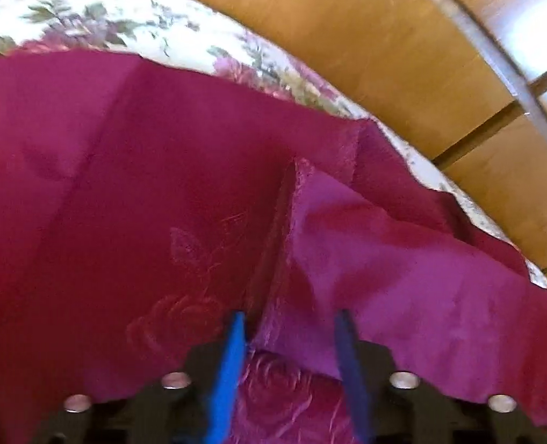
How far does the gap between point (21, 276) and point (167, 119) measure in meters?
0.087

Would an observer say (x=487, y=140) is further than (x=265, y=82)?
Yes

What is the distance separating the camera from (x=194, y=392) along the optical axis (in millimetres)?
72

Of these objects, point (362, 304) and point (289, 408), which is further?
point (362, 304)

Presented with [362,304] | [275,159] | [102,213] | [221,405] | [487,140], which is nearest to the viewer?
[221,405]

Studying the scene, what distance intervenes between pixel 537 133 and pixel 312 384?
400mm

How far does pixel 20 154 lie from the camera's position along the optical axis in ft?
0.305

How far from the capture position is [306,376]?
0.118 meters

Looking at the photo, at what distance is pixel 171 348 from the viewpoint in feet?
0.327

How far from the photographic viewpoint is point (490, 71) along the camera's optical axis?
0.889ft

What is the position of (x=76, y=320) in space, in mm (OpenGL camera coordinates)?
(-62, -29, -87)

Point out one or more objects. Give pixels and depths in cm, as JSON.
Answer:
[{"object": "magenta embroidered cloth", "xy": [22, 212], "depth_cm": 8.8}]

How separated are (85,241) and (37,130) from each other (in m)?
0.048

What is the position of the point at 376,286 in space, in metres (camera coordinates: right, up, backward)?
(0.043, -0.027, -0.132)

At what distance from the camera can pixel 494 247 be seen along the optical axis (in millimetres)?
249

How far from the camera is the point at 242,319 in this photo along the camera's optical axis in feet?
0.359

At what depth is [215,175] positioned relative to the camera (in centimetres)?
13.8

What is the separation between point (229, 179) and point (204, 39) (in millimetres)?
127
